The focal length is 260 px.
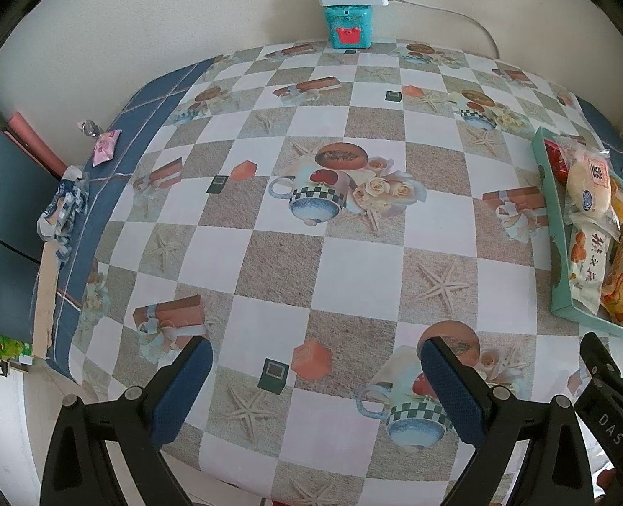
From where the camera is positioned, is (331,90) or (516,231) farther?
(331,90)

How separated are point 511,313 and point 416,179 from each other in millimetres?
150

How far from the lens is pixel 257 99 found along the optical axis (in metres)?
0.322

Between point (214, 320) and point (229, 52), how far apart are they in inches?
22.87

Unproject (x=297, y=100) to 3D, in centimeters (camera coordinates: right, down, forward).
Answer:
(-1.9, -20.5, 30.3)

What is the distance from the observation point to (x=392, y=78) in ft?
0.978

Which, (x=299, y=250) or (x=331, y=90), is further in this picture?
(x=331, y=90)

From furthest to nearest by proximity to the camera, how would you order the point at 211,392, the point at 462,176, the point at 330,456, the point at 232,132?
the point at 232,132, the point at 462,176, the point at 211,392, the point at 330,456

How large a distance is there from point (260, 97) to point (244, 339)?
32.6 centimetres

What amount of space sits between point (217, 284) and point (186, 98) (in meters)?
0.388

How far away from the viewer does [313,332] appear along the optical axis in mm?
187

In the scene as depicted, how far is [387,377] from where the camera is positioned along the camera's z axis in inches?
6.45

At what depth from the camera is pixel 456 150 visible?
0.757 feet

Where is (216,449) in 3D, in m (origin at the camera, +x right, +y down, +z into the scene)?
(-0.080, 0.162, 0.156)

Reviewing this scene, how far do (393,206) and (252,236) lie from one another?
0.129m

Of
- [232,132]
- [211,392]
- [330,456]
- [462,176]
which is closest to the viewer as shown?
[330,456]

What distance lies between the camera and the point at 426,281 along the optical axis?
187 mm

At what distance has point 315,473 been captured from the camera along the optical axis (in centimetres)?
14.0

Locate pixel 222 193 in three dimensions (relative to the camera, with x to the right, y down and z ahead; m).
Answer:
(-0.094, -0.064, 0.258)

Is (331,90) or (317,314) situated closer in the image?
(317,314)

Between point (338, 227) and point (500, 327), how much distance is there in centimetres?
16.4

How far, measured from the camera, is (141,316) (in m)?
0.219

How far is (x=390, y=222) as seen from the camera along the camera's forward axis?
0.696ft
